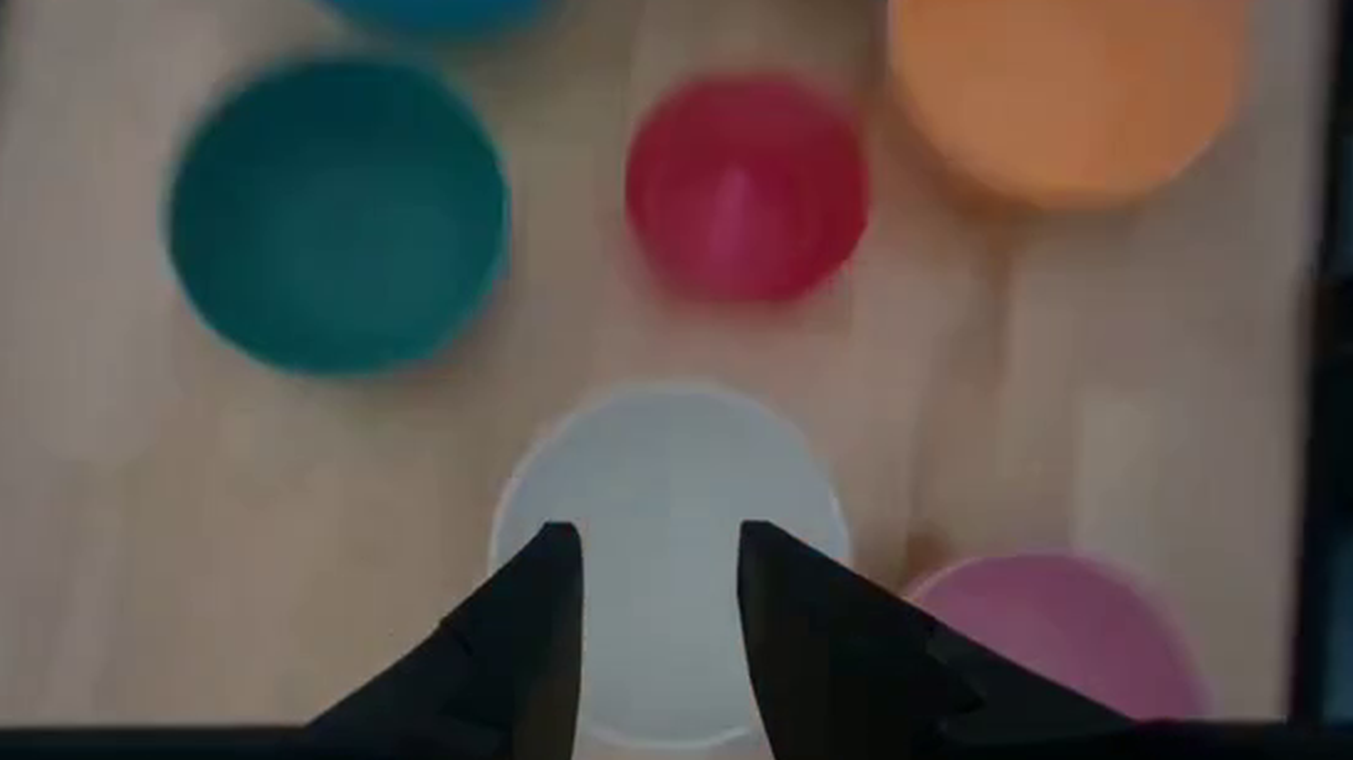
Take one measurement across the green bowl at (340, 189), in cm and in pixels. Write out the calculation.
Actual size ≈ 14.7 cm
Opposite edges: (169, 215), (508, 215)
Size in the image = 508 − 169 = 339 px
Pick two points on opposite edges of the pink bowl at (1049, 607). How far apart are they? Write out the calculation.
Actual size ≈ 10.9 cm
Opposite edges: (964, 564), (1203, 684)
Size in the image = √((1203 − 964)² + (684 − 564)²) = 267 px
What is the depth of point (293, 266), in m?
0.396
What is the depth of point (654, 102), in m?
0.429
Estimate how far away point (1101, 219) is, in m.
0.432
